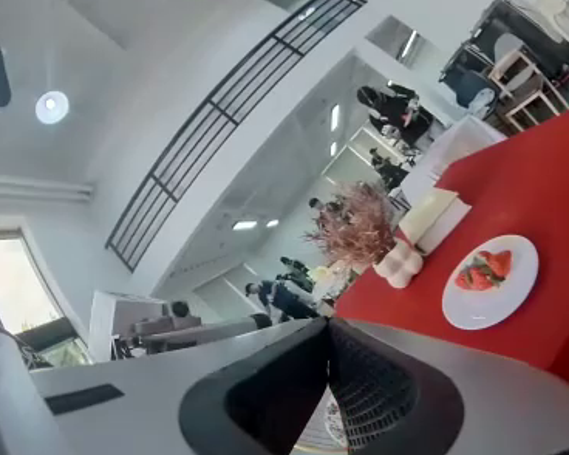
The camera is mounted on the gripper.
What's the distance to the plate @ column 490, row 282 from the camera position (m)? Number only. 0.22
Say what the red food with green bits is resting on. A white plate
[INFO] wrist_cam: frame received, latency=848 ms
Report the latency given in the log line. The latency is 848 ms.
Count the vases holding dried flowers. There is one vase holding dried flowers.
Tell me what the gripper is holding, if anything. Nothing
